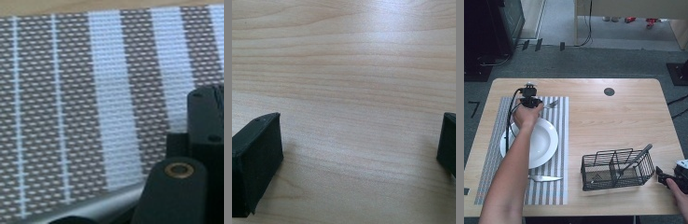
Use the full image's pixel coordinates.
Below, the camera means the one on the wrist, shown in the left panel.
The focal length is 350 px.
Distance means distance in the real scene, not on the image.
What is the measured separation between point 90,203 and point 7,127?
0.04m

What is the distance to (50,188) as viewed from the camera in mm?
112

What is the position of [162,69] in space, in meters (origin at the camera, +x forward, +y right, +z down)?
(0.122, 0.018, -0.015)

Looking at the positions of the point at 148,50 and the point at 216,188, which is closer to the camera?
the point at 216,188

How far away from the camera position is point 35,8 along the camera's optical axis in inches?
5.12

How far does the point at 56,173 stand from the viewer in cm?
11.4

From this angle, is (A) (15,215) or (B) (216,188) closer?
(B) (216,188)

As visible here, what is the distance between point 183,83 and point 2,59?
61 millimetres

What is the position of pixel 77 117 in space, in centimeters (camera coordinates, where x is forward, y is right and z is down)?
(11.8, -1.1, 0.2)

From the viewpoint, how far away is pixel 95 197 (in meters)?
0.11

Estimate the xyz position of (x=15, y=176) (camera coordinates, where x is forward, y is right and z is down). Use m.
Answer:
(0.114, -0.028, 0.019)

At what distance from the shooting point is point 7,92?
121mm

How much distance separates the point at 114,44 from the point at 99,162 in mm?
42

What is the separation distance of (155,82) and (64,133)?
0.04 metres

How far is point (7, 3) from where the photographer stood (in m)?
0.13

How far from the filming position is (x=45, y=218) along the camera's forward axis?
104 millimetres

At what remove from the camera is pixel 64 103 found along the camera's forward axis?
12.0 cm

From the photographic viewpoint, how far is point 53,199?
0.366 ft

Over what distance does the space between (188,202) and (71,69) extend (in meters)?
0.07
